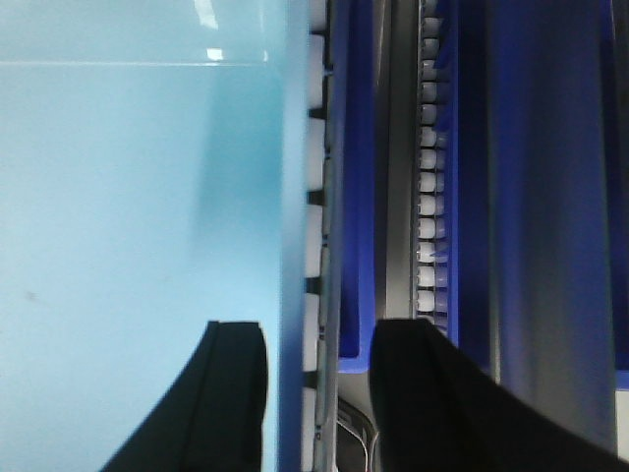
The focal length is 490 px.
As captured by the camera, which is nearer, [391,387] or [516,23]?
[391,387]

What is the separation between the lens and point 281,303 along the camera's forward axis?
0.337ft

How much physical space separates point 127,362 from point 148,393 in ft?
0.053

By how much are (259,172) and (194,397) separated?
0.144m

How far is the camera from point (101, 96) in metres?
0.208

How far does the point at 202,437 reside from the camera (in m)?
0.075

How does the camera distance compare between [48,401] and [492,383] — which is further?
[48,401]

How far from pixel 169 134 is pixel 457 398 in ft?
0.542

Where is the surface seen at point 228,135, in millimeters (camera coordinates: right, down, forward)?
(-37, -38, 211)

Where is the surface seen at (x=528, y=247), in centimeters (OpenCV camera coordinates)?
(7.8, 0.9, 17.8)

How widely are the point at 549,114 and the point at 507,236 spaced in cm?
4.9

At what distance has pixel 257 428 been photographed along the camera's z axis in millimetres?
91

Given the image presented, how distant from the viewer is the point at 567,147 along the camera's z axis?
0.181m

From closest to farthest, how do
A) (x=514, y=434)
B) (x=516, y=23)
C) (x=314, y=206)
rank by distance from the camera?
(x=514, y=434), (x=314, y=206), (x=516, y=23)

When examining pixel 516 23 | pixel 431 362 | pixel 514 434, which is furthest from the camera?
pixel 516 23

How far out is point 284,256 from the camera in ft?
0.345

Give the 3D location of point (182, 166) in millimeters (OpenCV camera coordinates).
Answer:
(-55, -24, 206)

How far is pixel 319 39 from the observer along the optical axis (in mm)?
150

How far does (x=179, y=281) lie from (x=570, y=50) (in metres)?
0.177

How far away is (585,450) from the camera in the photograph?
64mm

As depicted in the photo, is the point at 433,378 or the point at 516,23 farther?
the point at 516,23

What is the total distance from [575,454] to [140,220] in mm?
176

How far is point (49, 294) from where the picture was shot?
0.664 feet
